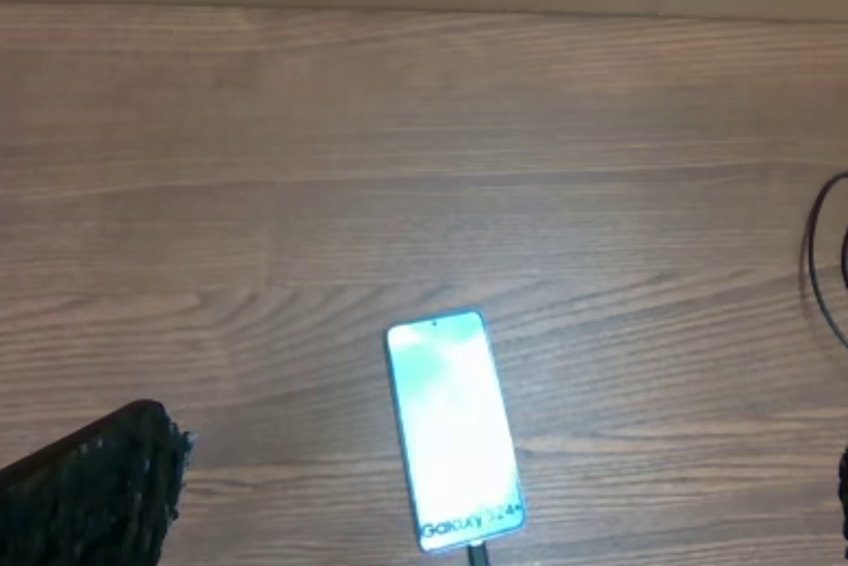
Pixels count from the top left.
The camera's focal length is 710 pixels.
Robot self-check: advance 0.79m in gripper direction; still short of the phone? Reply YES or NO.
NO.
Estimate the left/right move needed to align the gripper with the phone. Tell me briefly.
Estimate: 0.05m left.
